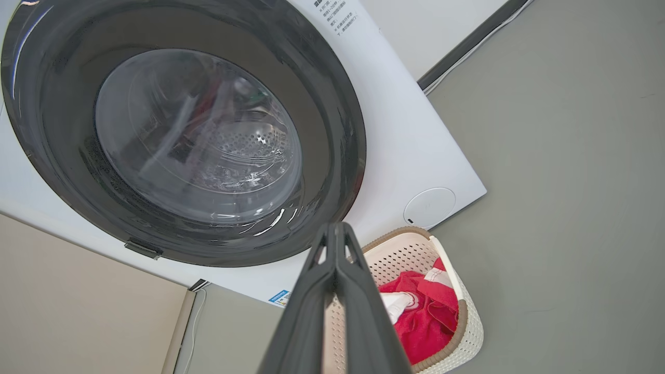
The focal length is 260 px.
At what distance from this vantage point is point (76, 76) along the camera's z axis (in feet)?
0.899

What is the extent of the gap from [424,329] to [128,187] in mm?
510

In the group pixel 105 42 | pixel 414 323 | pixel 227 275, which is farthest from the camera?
pixel 227 275

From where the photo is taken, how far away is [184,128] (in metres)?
0.379

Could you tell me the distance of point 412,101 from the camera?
13.59 inches

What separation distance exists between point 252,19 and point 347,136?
6.41 inches

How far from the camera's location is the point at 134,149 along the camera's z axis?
0.382m

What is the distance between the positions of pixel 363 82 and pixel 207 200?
33.3 cm

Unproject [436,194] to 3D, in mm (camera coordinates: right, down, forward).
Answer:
(188, 13, 462)

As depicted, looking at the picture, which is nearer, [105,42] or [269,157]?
[105,42]

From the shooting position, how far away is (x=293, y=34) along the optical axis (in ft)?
0.834

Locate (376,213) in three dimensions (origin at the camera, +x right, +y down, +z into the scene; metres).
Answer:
(0.081, 0.049, 0.476)

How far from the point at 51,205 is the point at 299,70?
1.540ft

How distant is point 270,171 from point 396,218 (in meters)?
0.251

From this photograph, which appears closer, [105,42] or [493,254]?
[105,42]

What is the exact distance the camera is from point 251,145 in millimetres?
405

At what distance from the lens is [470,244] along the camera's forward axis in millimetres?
479

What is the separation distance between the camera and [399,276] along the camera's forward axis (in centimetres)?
46.7

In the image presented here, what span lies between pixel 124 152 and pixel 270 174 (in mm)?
218

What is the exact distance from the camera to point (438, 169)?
1.398ft

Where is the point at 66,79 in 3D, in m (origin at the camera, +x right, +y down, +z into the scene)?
(-0.303, -0.123, 0.273)

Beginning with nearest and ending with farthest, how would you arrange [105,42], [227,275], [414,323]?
1. [105,42]
2. [414,323]
3. [227,275]

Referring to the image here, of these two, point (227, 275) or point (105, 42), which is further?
point (227, 275)
